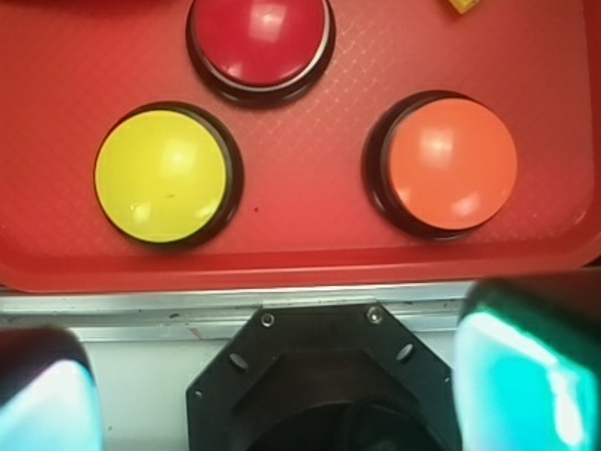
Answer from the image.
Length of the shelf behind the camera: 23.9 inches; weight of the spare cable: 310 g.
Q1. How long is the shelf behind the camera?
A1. The shelf behind the camera is 23.9 inches long.

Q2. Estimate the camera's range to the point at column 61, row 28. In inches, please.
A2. 10.6

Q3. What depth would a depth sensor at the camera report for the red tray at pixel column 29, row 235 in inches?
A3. 10.8

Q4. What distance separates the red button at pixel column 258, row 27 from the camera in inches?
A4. 9.5

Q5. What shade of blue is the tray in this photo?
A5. It's red, not blue.

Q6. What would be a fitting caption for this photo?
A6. Three round, colourful buttons wait on a red tray in front of a gripper.

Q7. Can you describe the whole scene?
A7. A red tray holds three dome-shaped buttons with dark bases: one red, one yellow and one orange. A bit of something yellow shows at the top edge. Below the tray are a metallic strip, a black angular mount and the gripper's glossy blue-green fingers in the lower corners.

